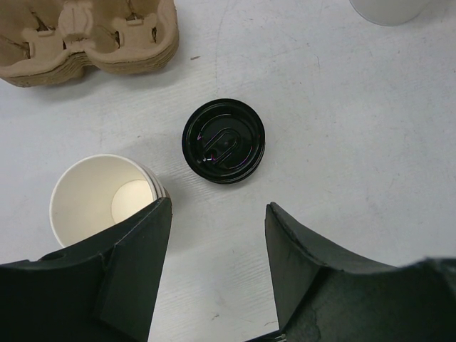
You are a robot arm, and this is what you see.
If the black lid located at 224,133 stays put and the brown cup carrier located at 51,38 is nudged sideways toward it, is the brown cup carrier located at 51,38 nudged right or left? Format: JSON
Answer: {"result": "right"}
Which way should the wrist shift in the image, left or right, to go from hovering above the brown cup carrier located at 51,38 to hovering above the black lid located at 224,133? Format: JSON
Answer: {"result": "right"}
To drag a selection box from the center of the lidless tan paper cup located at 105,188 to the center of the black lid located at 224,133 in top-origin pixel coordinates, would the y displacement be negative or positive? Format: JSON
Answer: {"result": "negative"}
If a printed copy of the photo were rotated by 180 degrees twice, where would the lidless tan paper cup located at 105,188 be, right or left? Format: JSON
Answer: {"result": "left"}
